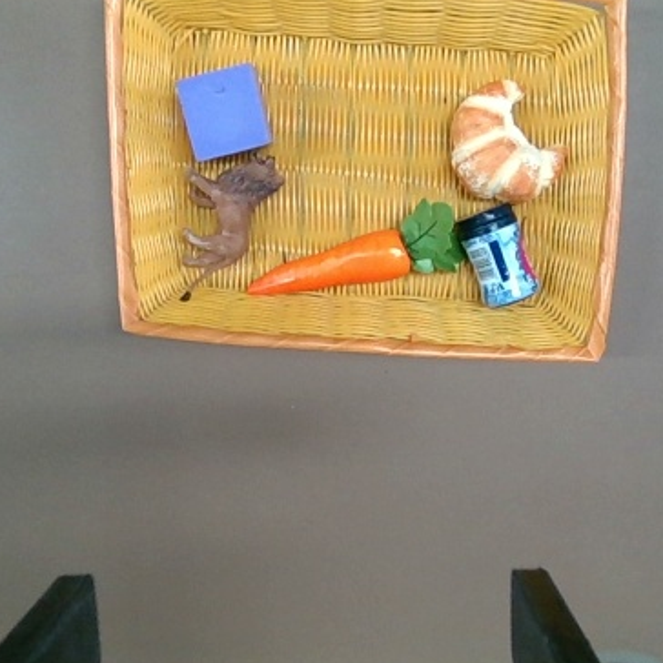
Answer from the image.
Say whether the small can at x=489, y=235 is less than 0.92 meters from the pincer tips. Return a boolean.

True

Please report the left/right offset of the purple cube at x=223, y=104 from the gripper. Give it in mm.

86 millimeters to the left.

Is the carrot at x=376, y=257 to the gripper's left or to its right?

Right.

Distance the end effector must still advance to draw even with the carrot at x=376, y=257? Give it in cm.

43.2 centimeters.

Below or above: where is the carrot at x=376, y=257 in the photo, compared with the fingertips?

Above.

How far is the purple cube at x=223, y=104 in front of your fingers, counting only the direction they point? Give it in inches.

15.8 inches.

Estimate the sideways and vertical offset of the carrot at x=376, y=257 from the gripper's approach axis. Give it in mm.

33 millimeters to the right and 66 millimeters up.

